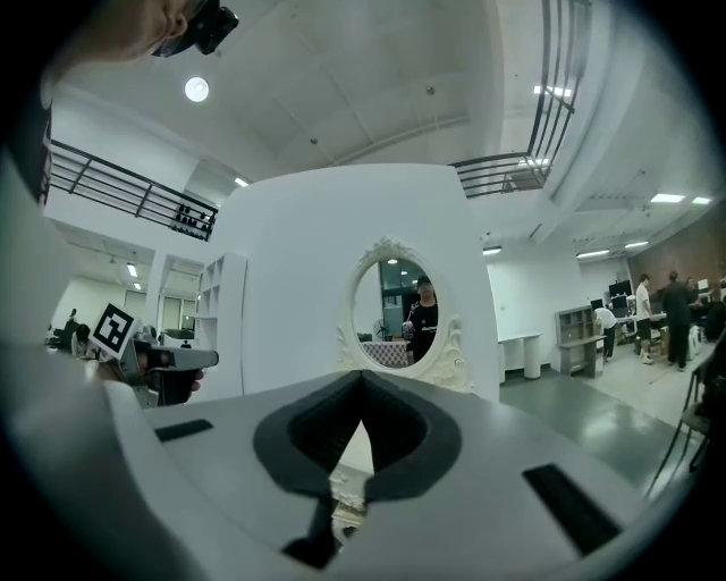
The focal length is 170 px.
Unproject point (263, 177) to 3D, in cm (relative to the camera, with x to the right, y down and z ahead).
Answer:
(-277.7, -311.3, 390.1)

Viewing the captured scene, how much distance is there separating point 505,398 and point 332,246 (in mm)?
3010

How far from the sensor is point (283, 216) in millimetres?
1436

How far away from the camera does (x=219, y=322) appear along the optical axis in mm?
1277

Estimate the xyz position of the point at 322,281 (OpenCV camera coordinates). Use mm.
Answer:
(-249, -42, 1038)

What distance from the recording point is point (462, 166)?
227.2 centimetres

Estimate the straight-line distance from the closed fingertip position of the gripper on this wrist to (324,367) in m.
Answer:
0.94

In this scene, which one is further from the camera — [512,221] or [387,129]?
[387,129]

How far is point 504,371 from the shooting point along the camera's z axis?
239.1 centimetres

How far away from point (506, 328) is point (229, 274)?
4234 millimetres

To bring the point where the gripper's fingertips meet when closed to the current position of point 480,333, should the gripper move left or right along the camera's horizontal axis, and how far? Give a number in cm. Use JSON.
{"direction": "right", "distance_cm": 51.4}

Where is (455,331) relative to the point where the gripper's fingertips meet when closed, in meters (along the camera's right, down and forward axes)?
(0.397, 0.130, 0.555)

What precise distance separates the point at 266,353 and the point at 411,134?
5424mm

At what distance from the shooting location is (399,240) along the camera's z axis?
86.2cm

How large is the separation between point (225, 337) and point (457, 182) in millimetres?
2145

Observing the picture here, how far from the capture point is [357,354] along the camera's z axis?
847mm

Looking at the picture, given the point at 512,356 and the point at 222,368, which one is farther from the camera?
the point at 512,356

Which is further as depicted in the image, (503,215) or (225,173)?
(225,173)

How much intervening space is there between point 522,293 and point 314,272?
3.65 meters

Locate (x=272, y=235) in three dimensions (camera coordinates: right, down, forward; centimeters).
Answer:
(-84.3, -49.8, 145.4)

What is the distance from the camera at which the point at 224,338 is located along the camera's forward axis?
1.29 m

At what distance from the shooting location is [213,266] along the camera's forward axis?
1585 millimetres

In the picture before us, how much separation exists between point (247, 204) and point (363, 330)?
2.36 meters

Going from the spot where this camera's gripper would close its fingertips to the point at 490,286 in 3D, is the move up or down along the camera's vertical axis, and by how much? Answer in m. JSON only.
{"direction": "up", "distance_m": 0.063}

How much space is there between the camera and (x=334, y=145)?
150.32 inches

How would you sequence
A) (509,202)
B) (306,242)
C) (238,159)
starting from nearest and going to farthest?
1. (306,242)
2. (509,202)
3. (238,159)

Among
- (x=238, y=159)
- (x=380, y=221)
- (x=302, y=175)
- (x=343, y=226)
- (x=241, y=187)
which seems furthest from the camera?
(x=238, y=159)
